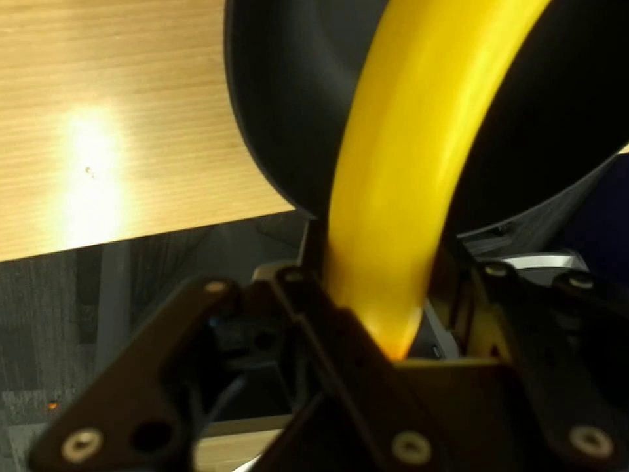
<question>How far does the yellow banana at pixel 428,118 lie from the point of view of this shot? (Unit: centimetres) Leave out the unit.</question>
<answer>11.8</answer>
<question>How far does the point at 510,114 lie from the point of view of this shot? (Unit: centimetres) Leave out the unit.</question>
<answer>22.0</answer>
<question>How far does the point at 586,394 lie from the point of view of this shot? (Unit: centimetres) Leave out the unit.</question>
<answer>7.6</answer>
